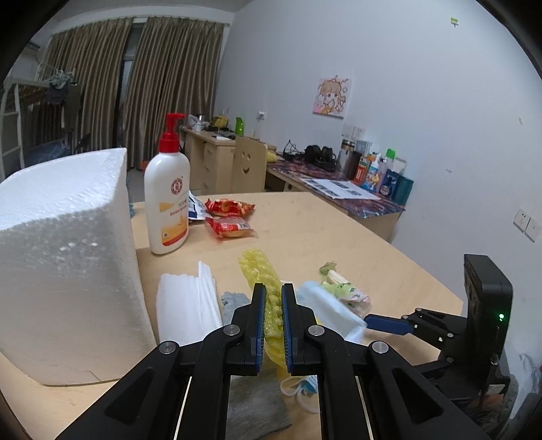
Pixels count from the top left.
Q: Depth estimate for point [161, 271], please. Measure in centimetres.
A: 24.6
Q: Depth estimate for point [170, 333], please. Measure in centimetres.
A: 17.0
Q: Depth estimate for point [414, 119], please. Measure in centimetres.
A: 77.0
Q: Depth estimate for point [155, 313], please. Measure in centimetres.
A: 19.1
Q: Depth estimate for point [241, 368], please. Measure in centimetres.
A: 6.3
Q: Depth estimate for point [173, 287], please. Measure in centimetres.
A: 22.2
